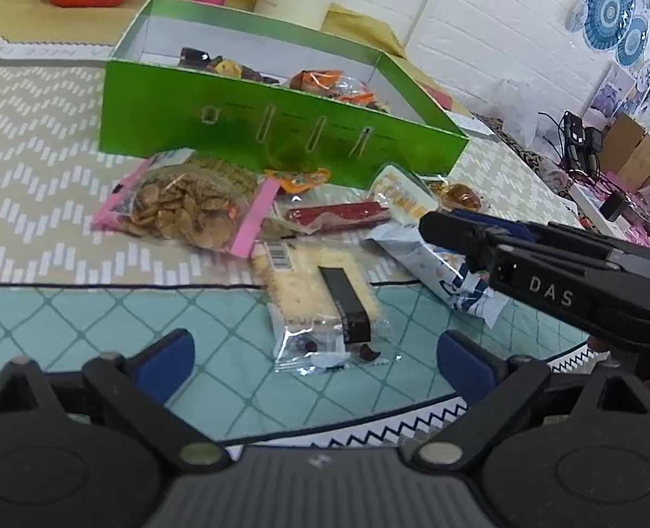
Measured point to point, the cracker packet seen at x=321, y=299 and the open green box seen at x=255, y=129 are 12.6 centimetres apart.
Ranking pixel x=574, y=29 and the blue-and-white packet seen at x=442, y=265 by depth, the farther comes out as pixel x=574, y=29.
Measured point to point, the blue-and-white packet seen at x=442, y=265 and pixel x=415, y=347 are 5.6 centimetres apart.
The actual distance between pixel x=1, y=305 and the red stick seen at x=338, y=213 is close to 21.1 centimetres.
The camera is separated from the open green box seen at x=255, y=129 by 25.9 centimetres.
